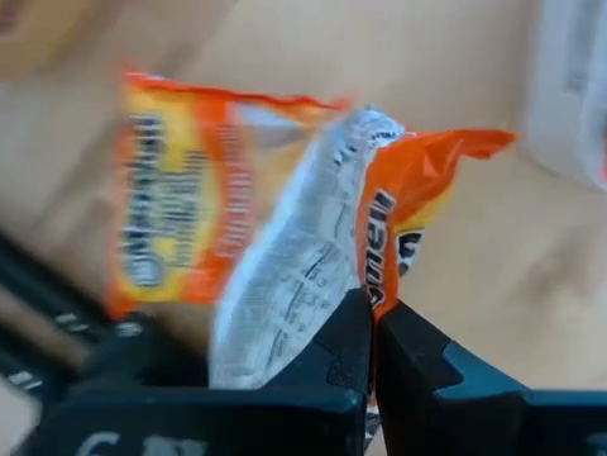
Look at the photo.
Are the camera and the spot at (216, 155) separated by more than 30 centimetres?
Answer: no
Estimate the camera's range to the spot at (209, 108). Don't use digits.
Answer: twenty-one centimetres
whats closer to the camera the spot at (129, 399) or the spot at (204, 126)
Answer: the spot at (129, 399)
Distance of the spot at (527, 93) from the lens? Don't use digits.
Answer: twenty-three centimetres
